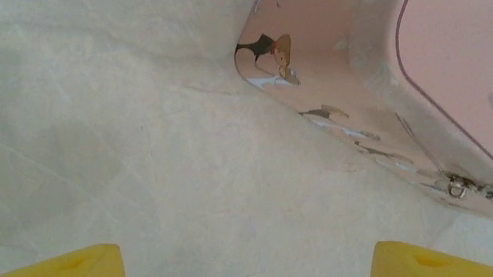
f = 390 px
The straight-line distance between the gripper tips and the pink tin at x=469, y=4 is 115 mm.
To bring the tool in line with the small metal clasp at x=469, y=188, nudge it right.
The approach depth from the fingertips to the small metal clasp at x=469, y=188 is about 91 mm.
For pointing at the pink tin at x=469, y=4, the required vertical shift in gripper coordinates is up.
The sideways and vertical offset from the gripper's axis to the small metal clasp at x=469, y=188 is 113 mm right and 47 mm down.
